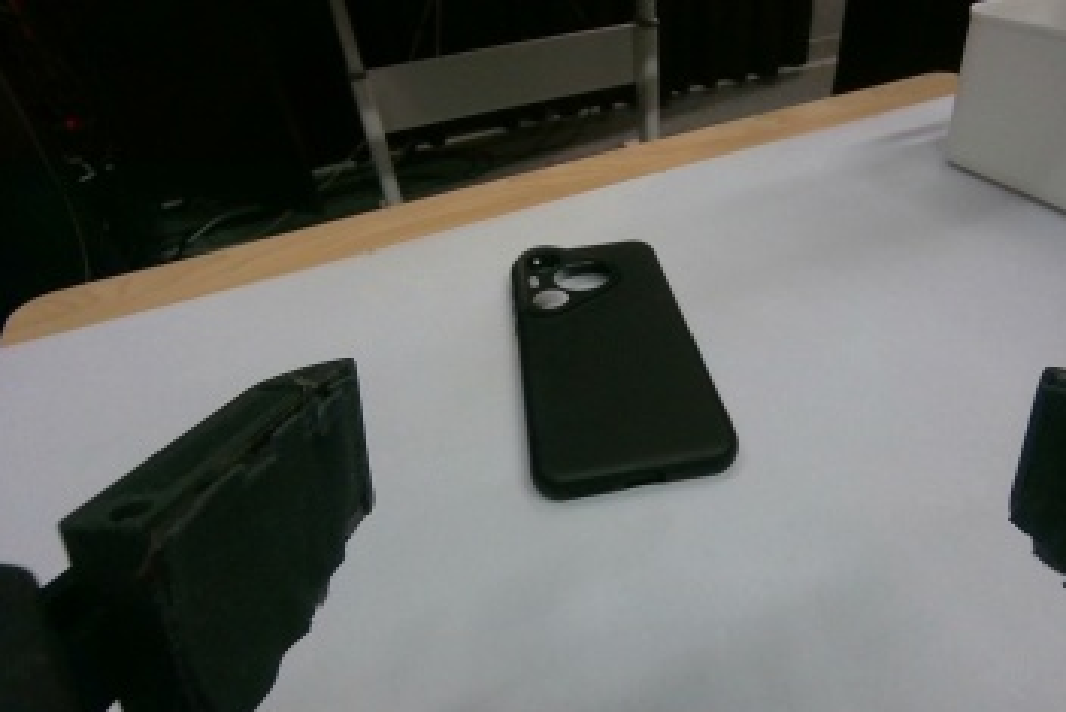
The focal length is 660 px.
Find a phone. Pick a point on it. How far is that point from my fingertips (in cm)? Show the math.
Where the fingertips would meet: at (686, 408), depth: about 11.4 cm
Phone: at (628, 416), depth: about 25.5 cm
Forward = object depth - fingertip depth = 25.5 - 11.4 = 14.1 cm
Right of the fingertips: about -1.0 cm
Down from the fingertips: about 1.3 cm
Total distance = sqrt(forward^2 + right^2 + down^2) = sqrt(14.1^2 + (-1.0)^2 + 1.3^2) = 14.2 cm
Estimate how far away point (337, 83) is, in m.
1.812
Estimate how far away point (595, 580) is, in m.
0.212
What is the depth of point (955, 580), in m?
0.207
